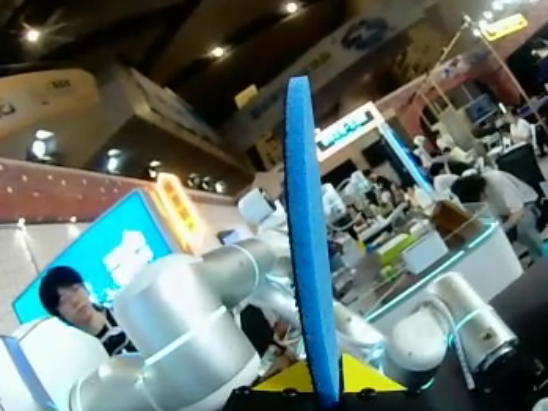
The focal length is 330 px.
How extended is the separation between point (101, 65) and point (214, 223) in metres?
3.483

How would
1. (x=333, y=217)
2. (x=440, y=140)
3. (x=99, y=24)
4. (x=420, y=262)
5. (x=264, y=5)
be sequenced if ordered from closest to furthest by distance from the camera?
(x=420, y=262)
(x=333, y=217)
(x=99, y=24)
(x=264, y=5)
(x=440, y=140)

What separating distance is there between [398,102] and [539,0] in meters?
3.745

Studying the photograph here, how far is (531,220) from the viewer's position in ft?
5.585

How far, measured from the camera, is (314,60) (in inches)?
253.88

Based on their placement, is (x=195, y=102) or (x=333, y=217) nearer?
(x=333, y=217)

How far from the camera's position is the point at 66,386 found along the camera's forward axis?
1.225 feet

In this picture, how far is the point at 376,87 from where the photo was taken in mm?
6649

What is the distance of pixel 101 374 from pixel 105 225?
121.2cm

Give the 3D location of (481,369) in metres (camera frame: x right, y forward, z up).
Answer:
(0.307, 0.382, -0.248)

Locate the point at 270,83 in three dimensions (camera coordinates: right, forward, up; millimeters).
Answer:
(-138, 6979, 2685)

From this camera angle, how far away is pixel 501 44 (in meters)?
4.640

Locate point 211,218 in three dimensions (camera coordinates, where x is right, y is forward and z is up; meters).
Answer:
(-1.186, 6.152, -0.236)

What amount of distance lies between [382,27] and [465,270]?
6.148 metres

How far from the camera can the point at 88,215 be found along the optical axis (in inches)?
137.89

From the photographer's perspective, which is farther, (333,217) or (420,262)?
(333,217)

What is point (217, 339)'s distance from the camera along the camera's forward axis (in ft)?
1.151

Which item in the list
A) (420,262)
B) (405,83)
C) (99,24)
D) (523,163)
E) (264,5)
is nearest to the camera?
(420,262)

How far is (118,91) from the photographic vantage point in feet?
14.378

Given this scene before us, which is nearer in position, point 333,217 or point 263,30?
point 333,217

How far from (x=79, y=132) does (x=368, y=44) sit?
5431mm

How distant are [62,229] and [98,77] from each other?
2.638 meters

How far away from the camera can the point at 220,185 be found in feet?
23.541
